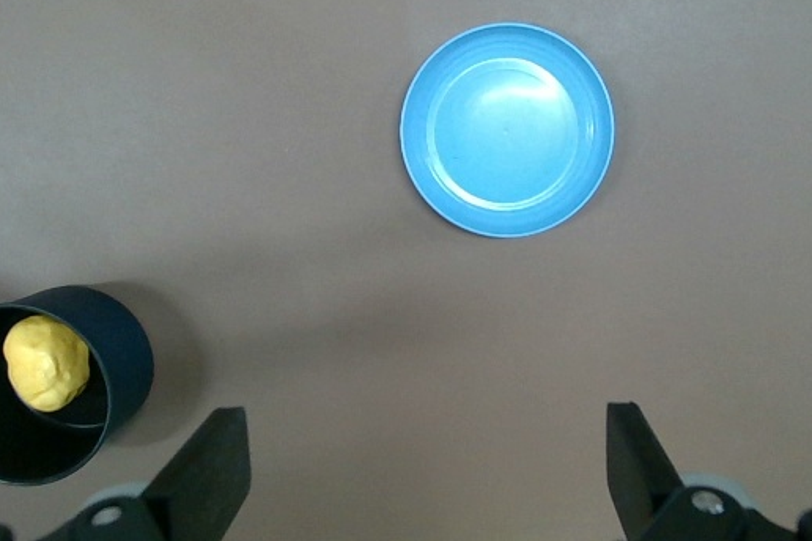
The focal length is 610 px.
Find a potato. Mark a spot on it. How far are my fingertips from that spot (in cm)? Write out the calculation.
Where the fingertips would meet: at (428, 414), depth: about 16.4 cm
Potato: at (46, 362), depth: about 57.1 cm
Ahead = object depth - fingertip depth = 57.1 - 16.4 = 40.7 cm
Right of the fingertips: about -38.9 cm
Down from the fingertips: about 10.1 cm
Straight-line distance = sqrt(ahead^2 + right^2 + down^2) = sqrt(40.7^2 + (-38.9)^2 + 10.1^2) = 57.2 cm
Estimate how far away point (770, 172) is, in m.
0.58
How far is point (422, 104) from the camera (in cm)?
57.0
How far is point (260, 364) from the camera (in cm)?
62.0
